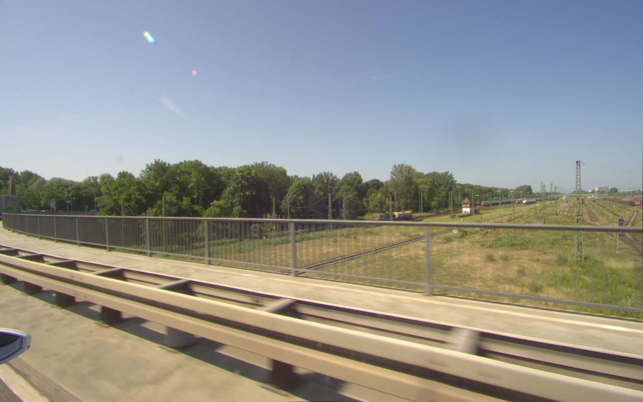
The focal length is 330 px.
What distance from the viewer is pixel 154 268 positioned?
687 cm

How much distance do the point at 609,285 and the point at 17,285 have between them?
4470cm

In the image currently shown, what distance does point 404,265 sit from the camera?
4806cm

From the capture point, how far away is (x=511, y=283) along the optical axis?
37702mm

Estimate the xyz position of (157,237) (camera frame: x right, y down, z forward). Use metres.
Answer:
(-4.06, 0.73, 8.12)

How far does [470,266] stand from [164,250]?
153ft

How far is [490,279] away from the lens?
38.9 metres

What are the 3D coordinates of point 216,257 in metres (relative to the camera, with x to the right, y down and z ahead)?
(-2.20, 1.01, 6.87)

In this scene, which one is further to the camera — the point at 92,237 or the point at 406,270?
the point at 406,270

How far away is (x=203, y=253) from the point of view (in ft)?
23.6

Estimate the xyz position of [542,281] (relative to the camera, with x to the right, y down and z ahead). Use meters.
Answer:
(25.19, 8.23, 37.58)

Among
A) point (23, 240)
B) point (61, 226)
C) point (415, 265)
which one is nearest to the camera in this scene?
point (61, 226)

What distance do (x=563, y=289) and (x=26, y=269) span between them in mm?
40683

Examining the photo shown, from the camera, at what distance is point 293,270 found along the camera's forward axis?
158 feet

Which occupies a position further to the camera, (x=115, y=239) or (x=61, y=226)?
(x=61, y=226)

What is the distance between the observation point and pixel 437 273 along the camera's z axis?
42.6 m

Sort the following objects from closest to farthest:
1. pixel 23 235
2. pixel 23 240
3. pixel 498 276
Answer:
pixel 23 240, pixel 23 235, pixel 498 276

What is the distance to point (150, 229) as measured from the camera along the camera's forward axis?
8394mm

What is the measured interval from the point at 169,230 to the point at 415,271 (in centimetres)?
4034

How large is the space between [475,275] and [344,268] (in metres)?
16.9

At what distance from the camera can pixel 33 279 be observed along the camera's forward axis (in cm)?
440

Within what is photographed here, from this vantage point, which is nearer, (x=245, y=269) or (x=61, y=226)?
(x=61, y=226)

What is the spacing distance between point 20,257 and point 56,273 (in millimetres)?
2170
